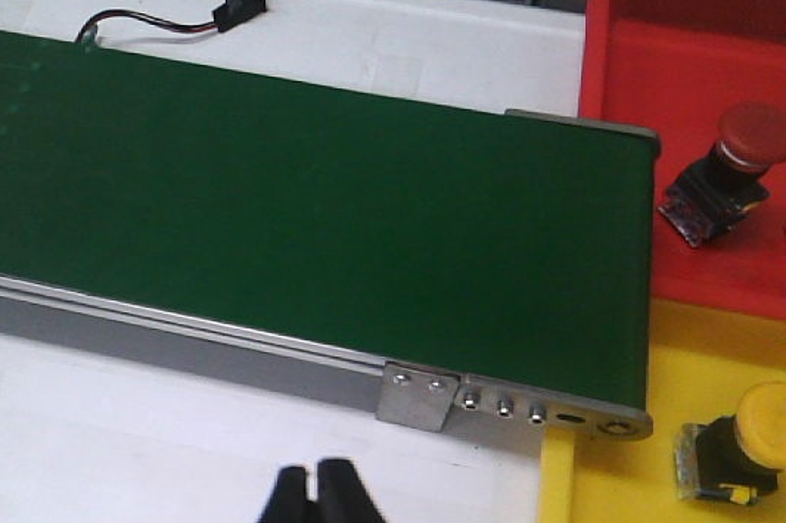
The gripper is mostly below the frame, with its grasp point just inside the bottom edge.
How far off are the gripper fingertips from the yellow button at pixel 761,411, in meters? approx 0.248 metres
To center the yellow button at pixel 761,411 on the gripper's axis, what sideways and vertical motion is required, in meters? right: 0.179 metres and down: 0.064 metres
